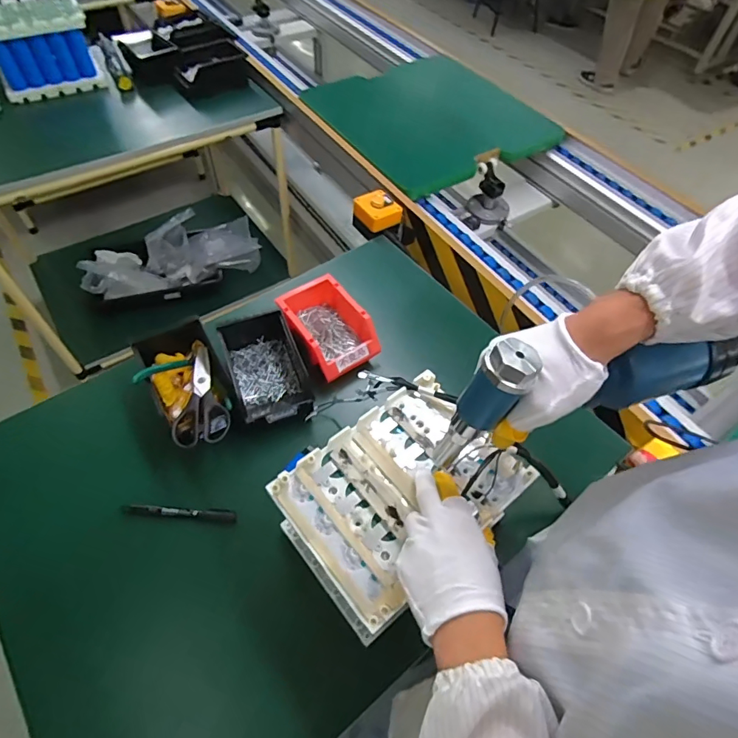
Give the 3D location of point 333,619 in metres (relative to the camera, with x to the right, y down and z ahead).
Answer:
(-0.044, 0.307, 0.571)

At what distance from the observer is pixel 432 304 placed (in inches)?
34.95

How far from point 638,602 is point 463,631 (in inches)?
5.46

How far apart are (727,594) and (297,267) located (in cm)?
170.6

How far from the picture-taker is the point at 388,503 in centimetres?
48.7

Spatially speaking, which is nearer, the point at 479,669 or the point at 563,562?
the point at 479,669

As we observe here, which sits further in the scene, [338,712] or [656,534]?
[338,712]

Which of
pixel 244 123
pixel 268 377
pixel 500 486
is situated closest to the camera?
pixel 500 486

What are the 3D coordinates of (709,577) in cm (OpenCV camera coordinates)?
(18.8, 11.5, 25.7)

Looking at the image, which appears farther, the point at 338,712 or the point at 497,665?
the point at 338,712

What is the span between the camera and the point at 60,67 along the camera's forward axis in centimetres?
131.7

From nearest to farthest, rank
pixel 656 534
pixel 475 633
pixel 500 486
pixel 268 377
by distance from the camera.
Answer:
pixel 656 534, pixel 475 633, pixel 500 486, pixel 268 377

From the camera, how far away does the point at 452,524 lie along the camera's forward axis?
422mm

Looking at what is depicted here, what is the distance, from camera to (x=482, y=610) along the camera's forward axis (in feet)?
1.198

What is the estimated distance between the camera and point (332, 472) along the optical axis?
1.675 feet

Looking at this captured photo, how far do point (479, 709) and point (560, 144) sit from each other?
1.325 metres

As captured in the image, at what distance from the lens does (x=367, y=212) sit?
38.83 inches

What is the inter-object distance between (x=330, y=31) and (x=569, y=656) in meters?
2.381

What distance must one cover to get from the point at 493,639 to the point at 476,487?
0.572ft

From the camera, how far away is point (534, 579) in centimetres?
39.0

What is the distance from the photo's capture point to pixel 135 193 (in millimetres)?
2504

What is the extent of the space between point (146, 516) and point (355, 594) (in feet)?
1.090

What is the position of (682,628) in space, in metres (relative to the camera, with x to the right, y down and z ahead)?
(0.159, 0.132, 0.236)
